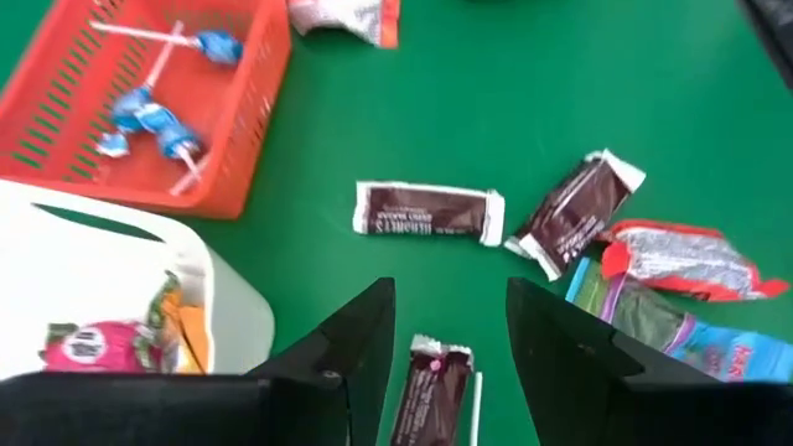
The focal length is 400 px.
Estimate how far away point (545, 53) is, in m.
0.252
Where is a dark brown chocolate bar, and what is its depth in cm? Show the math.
Location: (579, 206)
Endpoints: (553, 190), (598, 231)
Size in the image = √((598 - 553)² + (231 - 190)²) = 61 px
True size ≈ 3.0 cm
Depth = focal length · true size / size in the image = 400 · 3.0 / 61 = 19.7 cm
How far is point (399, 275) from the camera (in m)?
0.208
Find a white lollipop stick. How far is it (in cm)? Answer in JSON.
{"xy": [164, 56], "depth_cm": 25.0}
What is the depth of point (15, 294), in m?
0.186
